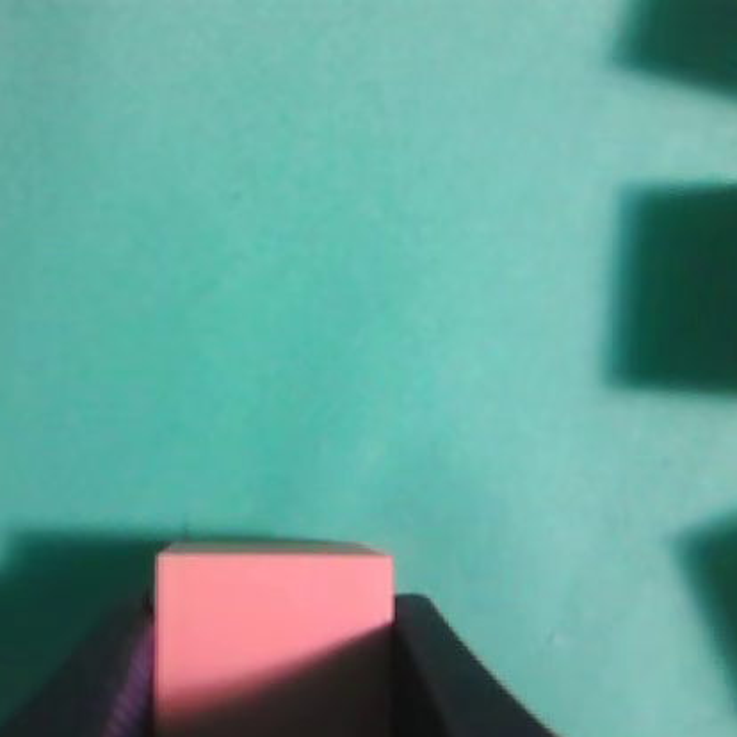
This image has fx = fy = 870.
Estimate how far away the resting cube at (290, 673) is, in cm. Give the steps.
Real size ≈ 2.9 cm
Edge pixels: (155, 673), (388, 673)
Size in the image = 388 - 155 = 233 px
Distance from the camera = focal length · real size / size in the image = 870 · 2.9 / 233 = 10.8 cm
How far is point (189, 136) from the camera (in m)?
0.139
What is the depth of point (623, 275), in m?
0.131
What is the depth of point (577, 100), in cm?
13.2
